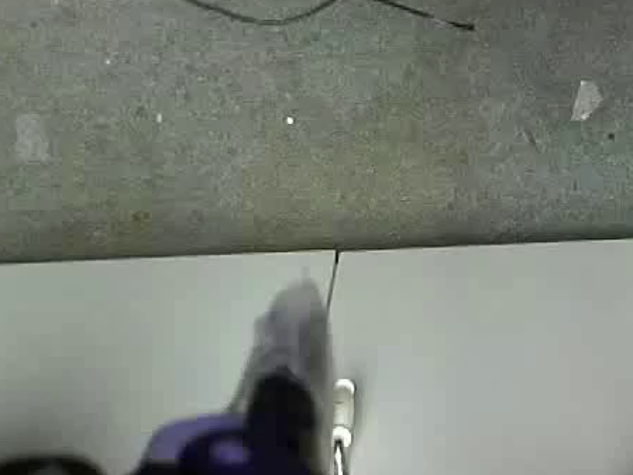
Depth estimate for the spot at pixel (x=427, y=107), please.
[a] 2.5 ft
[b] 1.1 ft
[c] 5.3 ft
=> c
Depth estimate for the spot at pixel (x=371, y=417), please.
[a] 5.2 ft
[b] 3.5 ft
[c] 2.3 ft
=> b
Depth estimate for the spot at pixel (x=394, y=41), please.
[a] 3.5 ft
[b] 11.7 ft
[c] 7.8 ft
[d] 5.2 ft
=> d
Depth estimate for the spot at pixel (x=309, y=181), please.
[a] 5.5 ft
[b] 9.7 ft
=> a
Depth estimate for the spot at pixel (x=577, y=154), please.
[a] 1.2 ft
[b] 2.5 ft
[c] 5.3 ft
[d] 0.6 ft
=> c
